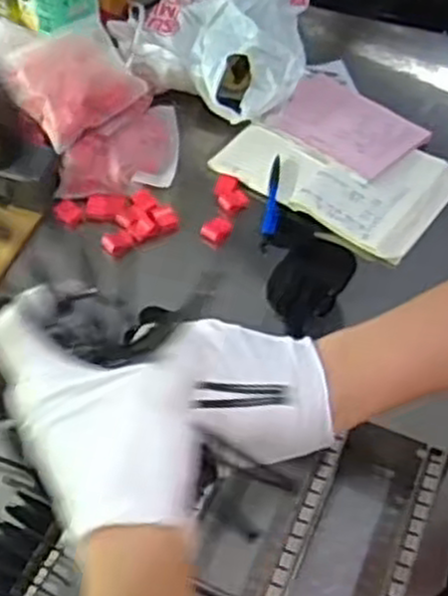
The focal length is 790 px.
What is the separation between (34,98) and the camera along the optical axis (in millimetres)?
842

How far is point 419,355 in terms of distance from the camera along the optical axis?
0.479m

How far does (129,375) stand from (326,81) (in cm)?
76.0

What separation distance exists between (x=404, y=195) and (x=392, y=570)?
17.24 inches

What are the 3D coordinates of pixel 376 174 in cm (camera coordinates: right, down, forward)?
(17.4, -14.0, 88.3)

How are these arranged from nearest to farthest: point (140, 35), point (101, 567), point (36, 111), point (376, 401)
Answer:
point (101, 567) < point (376, 401) < point (36, 111) < point (140, 35)

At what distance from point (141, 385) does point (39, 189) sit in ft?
1.796

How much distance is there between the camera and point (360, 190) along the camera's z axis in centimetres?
86.7

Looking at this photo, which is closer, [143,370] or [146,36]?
[143,370]

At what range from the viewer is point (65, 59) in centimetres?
87.2

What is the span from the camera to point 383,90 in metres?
0.994

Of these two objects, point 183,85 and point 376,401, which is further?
point 183,85

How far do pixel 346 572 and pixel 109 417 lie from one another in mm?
359

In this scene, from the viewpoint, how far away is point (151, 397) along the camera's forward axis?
1.117ft

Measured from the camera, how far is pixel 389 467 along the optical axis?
66.8cm

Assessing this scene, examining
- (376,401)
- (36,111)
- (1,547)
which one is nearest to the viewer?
(376,401)

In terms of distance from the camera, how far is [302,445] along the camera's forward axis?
47.5cm

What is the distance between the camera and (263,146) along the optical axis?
0.911m

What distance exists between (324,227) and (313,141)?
14.0cm

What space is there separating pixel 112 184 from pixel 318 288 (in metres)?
0.264

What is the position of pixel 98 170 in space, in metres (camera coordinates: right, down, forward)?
(-0.138, -0.140, 0.859)

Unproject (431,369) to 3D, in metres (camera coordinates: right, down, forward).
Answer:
(0.126, 0.043, 0.479)

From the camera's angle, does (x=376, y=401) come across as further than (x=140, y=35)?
No
